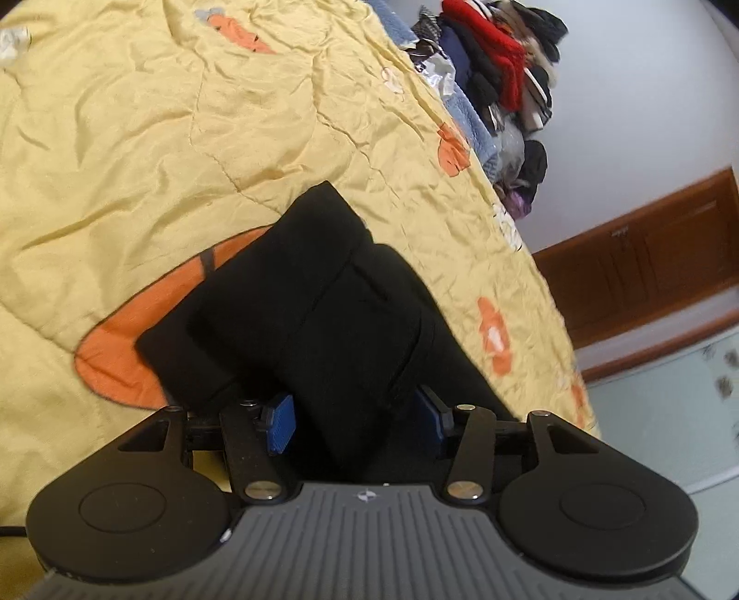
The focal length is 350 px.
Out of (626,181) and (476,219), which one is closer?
(476,219)

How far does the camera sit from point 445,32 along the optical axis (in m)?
1.240

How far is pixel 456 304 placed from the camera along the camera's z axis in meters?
0.339

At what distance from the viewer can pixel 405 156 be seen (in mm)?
372

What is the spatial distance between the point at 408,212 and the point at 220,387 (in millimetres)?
258

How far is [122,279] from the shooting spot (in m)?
0.123

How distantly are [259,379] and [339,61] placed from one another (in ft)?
1.277

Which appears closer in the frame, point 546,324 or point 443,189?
point 443,189

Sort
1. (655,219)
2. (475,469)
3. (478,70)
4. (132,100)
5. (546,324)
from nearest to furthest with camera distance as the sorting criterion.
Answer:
(475,469), (132,100), (546,324), (478,70), (655,219)

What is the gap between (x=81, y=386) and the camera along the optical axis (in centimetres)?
9.8

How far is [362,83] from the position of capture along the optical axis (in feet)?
1.182

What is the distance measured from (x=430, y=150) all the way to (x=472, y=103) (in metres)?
1.325

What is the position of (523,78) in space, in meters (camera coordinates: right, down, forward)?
(0.822, -1.216, 1.366)

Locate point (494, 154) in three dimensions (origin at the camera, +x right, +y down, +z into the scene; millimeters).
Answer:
(367, -447, 867)

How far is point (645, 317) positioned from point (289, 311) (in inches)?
110.42

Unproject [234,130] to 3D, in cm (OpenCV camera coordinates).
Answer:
(-8.8, -12.1, 19.6)

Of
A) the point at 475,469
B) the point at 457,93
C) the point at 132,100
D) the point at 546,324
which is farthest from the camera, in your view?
the point at 457,93

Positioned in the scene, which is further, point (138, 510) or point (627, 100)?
point (627, 100)

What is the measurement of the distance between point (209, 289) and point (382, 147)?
26.4 centimetres

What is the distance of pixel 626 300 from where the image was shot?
200.9 cm

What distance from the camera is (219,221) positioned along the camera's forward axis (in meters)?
0.172

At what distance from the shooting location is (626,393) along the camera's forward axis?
3.818 ft

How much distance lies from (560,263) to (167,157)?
250.9 centimetres
